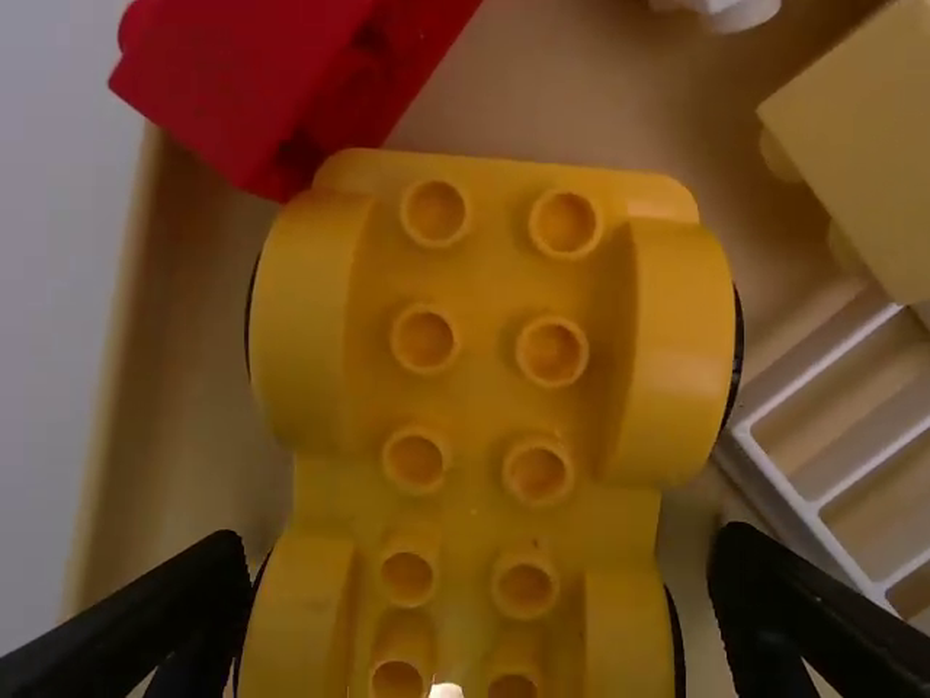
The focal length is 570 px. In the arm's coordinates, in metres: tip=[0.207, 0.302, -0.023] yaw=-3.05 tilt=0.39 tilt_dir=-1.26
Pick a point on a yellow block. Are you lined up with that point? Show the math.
Yellow block: at (491, 341)
Going straight down, the gripper lands at: (480, 560)
Gap right in the picture: about 0.003 m
Gap up in the picture: about 0.038 m
Picture right, in the arm's axes = (cos(yaw), sin(yaw)) = (cos(-3.05), sin(-3.05)) = (-0.996, -0.091)
Picture up, in the arm's axes = (-sin(yaw), cos(yaw)) = (0.091, -0.996)
Move = gap right * picture right + gap up * picture up = 0.003 * (-0.996, -0.091) + 0.038 * (0.091, -0.996) = (0.000, -0.038) m
Goal = tip + move = (0.207, 0.302) + (0.000, -0.038) = (0.207, 0.264) m
Length of the move = sqrt(0.000^2 + (-0.038)^2) = 0.038 m
Lined up (within 0.02 m)? 0.038 >= 0.02, so no
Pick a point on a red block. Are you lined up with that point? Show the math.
Red block: at (269, 86)
Going straight down, the gripper lands at: (480, 560)
Gap right in the picture: about -0.020 m
Gap up in the picture: about 0.067 m
Picture right, in the arm's axes = (cos(yaw), sin(yaw)) = (cos(-3.05), sin(-3.05)) = (-0.996, -0.091)
Picture up, in the arm's axes = (-sin(yaw), cos(yaw)) = (0.091, -0.996)
Move = gap right * picture right + gap up * picture up = -0.020 * (-0.996, -0.091) + 0.067 * (0.091, -0.996) = (0.026, -0.065) m
Goal = tip + move = (0.207, 0.302) + (0.026, -0.065) = (0.233, 0.237) m
Length of the move = sqrt(0.026^2 + (-0.065)^2) = 0.070 m
Lined up (within 0.02 m)? 0.070 >= 0.02, so no
